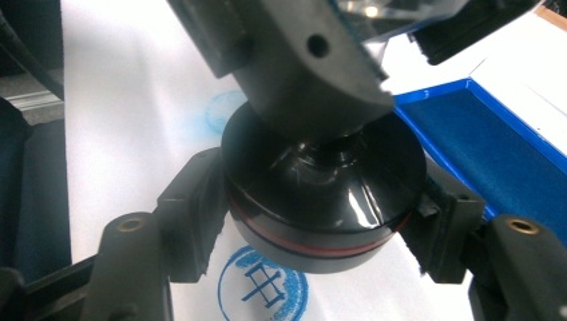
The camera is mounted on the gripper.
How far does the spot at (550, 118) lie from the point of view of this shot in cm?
23.2 centimeters
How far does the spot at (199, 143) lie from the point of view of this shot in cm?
18.0 centimeters
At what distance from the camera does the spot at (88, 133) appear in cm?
17.5 centimeters
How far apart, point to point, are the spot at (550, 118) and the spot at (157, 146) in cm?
29.7 centimeters
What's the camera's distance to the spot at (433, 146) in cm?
17.9 centimeters
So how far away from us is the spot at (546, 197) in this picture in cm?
16.4 centimeters
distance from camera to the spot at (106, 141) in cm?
17.3 centimeters
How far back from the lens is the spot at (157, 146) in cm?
17.5 centimeters
